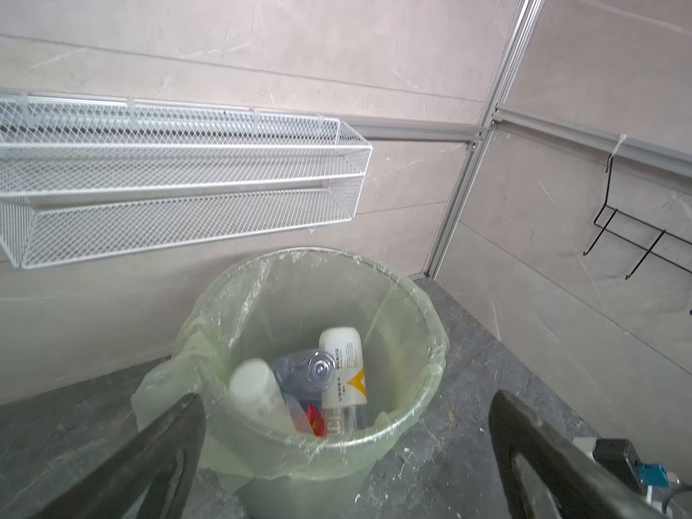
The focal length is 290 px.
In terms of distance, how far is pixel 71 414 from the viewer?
474 millimetres

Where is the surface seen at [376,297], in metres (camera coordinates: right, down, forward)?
(0.046, 0.050, 0.434)

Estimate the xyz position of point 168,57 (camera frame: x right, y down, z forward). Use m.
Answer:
(-0.227, -0.242, 0.363)

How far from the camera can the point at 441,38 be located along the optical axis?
1.790ft

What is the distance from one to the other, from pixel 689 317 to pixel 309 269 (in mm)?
661

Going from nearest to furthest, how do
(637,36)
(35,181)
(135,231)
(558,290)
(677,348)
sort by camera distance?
1. (35,181)
2. (135,231)
3. (637,36)
4. (677,348)
5. (558,290)

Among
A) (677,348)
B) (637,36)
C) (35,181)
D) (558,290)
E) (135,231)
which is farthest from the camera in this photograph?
(558,290)

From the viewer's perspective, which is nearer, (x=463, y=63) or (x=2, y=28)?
(x=2, y=28)

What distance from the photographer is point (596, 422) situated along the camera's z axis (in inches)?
26.06

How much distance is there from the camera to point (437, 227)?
879mm

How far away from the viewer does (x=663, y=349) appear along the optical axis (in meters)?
0.545

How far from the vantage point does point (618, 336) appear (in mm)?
598

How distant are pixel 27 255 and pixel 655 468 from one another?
2.085 ft

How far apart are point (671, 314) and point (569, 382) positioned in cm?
24.9

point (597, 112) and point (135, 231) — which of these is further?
point (597, 112)

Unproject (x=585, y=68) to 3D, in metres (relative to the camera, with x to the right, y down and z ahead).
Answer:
(0.470, -0.351, 0.551)

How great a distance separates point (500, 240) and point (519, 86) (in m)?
0.345

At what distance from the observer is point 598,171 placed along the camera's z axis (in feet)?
1.870

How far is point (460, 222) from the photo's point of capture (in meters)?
0.858

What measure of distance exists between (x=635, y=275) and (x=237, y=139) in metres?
0.755

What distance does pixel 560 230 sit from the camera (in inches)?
25.44

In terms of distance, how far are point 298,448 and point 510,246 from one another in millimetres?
716

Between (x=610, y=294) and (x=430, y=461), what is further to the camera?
(x=610, y=294)
